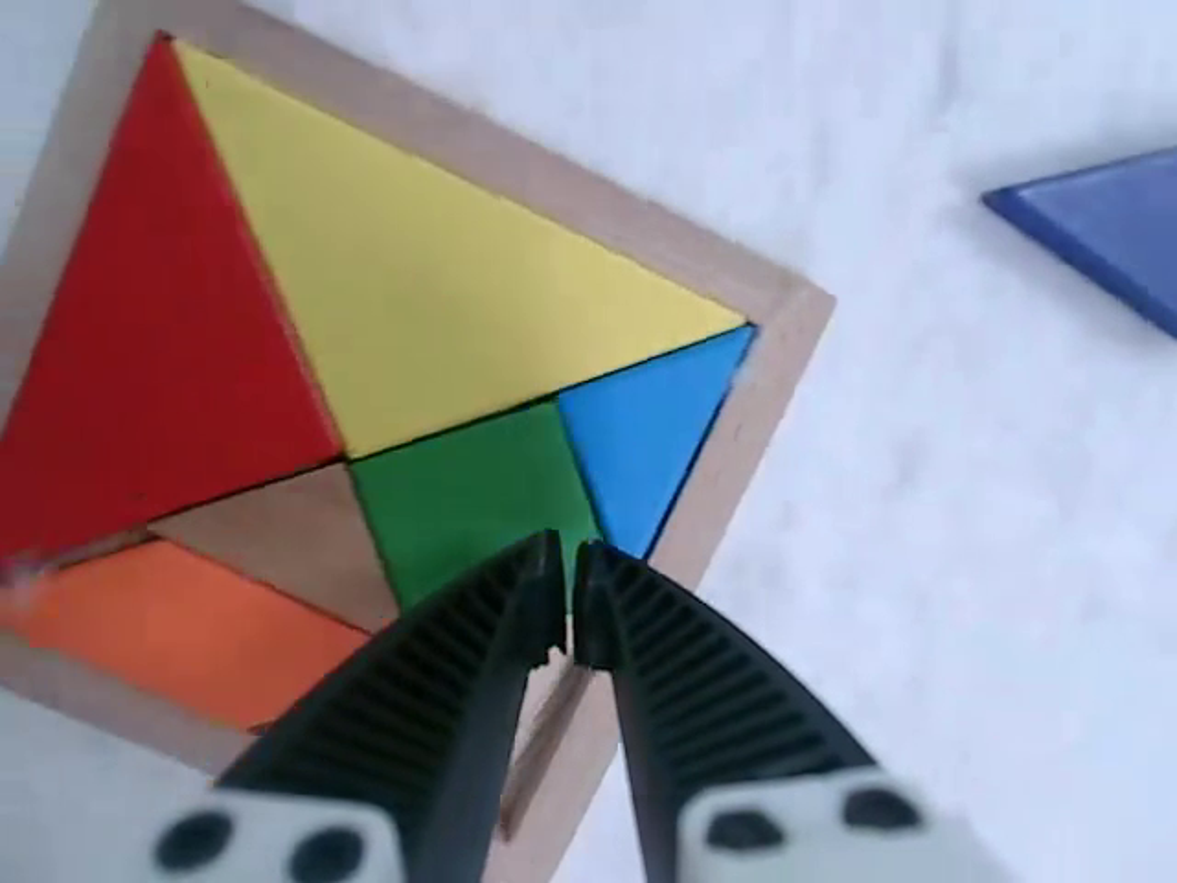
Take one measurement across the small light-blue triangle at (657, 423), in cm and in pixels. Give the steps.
Actual size ≈ 2.3 cm
Edges: (579, 385), (700, 445)
Apparent size = √((700 − 579)² + (445 − 385)²) = 135 px
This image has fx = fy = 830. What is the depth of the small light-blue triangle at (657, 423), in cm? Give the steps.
Depth = focal length × actual size ÷ apparent size = 830 × 2.3 ÷ 135 = 14.1 cm
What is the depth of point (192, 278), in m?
0.136
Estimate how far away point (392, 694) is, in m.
0.095
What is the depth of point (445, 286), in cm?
13.7
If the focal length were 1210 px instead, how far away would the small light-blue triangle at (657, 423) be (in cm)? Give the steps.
Depth = focal length × actual size ÷ apparent size = 1210 × 2.3 ÷ 135 = 20.6 cm
